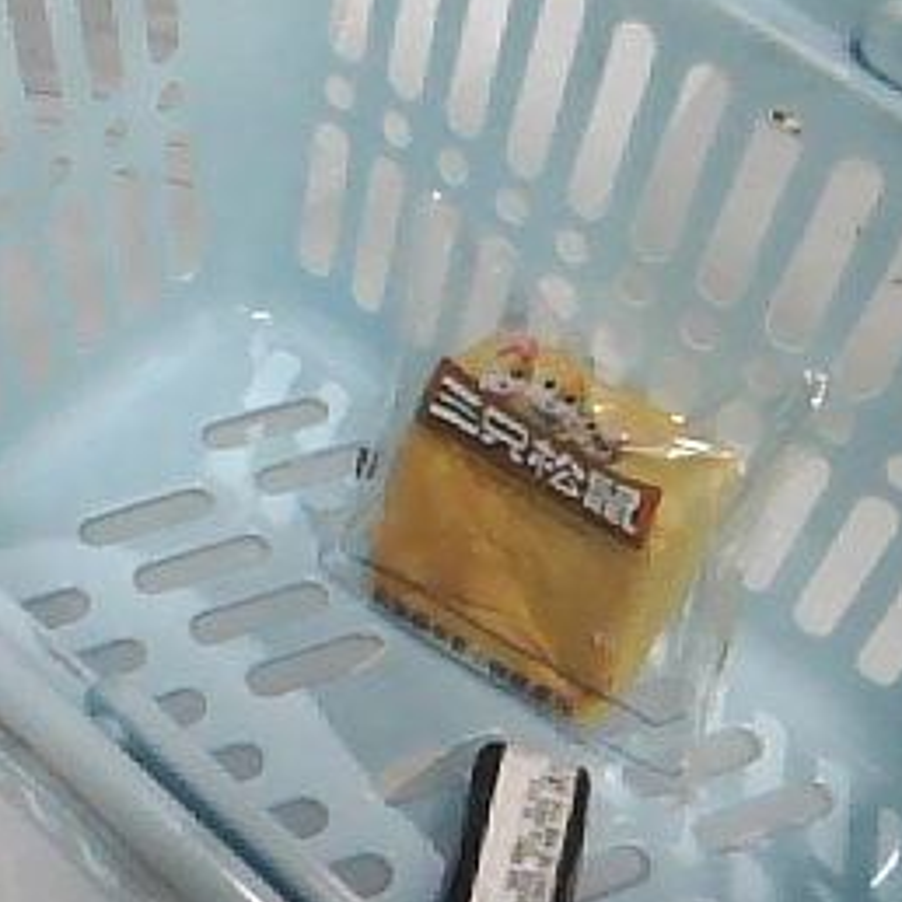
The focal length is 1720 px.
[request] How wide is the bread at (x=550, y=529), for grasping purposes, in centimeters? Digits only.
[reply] 7.8
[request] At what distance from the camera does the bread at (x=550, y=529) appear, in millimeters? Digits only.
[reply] 406
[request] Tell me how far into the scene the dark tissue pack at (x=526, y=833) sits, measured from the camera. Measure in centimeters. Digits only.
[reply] 37.1
